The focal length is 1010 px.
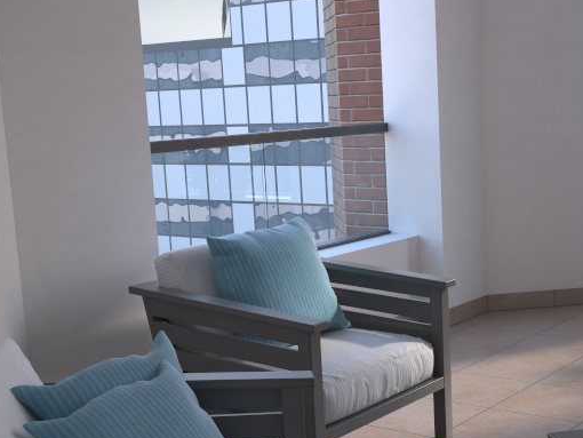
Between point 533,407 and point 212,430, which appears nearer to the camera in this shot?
point 212,430

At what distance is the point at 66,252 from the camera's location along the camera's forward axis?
3.53 m

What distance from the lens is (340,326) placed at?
3674mm

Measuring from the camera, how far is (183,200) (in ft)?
14.4

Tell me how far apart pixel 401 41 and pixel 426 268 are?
3.95ft

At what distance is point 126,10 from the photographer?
369 centimetres

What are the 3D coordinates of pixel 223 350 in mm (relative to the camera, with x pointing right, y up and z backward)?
(-215, -420, -3263)

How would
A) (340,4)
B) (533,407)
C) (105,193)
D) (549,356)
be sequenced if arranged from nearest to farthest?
(105,193), (533,407), (549,356), (340,4)

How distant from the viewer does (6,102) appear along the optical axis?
11.0 feet

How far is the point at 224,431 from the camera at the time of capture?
8.03 ft

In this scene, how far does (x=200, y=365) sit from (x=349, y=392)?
0.51 meters

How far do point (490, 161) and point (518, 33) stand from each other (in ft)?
2.35

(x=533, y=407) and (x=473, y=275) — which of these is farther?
(x=473, y=275)

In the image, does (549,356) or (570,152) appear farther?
(570,152)

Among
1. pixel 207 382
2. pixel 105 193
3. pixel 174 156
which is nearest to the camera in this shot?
pixel 207 382

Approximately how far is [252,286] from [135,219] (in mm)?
577

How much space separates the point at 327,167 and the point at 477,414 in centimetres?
168

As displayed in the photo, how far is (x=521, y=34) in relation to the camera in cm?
555

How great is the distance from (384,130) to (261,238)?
2058 mm

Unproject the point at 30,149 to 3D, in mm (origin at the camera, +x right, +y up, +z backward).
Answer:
(-837, 222, -3412)

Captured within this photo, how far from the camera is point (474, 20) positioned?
5483 mm

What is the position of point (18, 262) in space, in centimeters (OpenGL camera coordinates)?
(-87, -14, -339)

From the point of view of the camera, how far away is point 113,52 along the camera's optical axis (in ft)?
12.0
